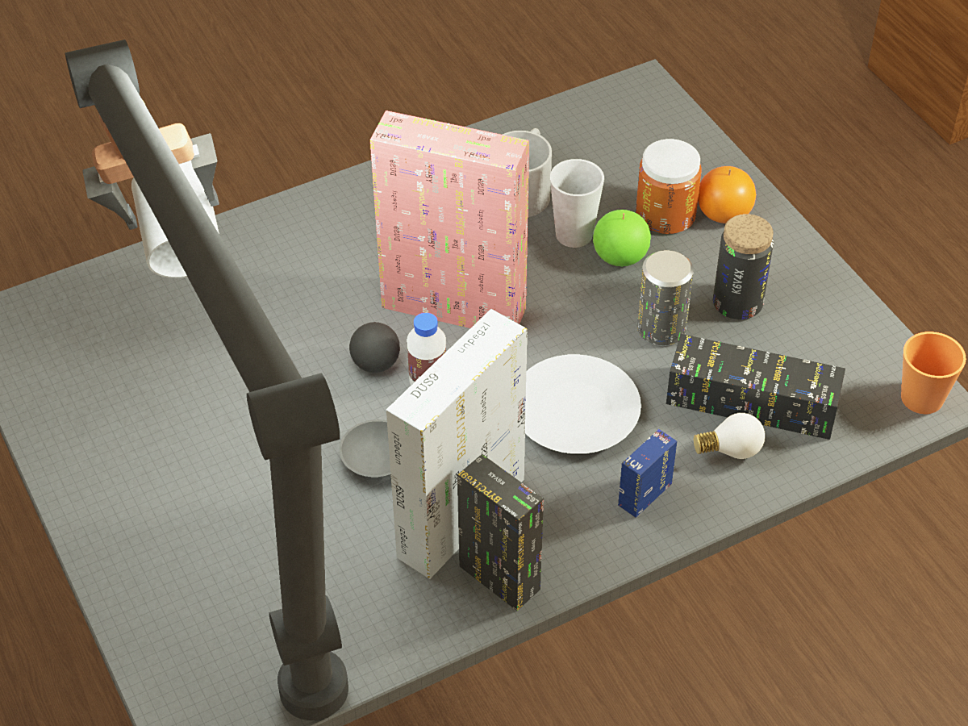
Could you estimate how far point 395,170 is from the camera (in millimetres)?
2204

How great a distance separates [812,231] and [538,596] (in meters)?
0.73

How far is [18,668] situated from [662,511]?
4.562 ft

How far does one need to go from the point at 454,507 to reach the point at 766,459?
0.43 metres

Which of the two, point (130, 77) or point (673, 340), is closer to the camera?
point (130, 77)

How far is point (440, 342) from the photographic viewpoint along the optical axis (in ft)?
7.39

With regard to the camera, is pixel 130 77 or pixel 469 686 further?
pixel 469 686

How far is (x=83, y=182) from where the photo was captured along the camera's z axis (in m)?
3.86

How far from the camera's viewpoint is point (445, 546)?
6.906 feet

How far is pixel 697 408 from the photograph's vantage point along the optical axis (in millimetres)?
2280

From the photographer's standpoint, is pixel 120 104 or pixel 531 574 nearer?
pixel 120 104

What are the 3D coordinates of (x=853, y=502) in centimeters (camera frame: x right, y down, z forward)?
(68.6, 26.0, 328.0)

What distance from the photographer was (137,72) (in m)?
4.11

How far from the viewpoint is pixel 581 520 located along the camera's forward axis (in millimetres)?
2170

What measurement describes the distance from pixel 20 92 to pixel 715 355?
2344mm

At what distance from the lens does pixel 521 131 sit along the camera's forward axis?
98.88 inches

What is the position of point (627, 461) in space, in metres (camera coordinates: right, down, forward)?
(0.172, 0.119, 2.120)

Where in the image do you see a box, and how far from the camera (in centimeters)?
(647, 473), 212.1 centimeters
